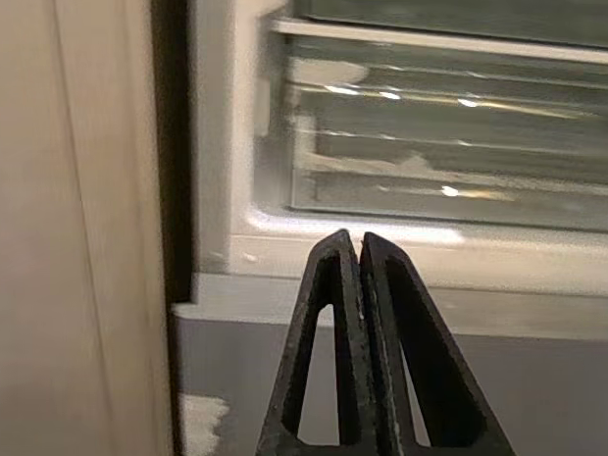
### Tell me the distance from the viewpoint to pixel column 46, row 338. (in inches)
It's about 26.1 inches away.

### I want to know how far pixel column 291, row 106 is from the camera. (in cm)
I'd say 52.0 centimetres.

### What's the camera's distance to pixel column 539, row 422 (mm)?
Approximately 611 millimetres.

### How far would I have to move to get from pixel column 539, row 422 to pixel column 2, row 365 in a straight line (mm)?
Estimated: 569 millimetres.

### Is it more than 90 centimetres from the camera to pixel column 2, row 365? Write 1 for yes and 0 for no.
0

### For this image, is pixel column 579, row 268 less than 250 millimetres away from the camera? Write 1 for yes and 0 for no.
0

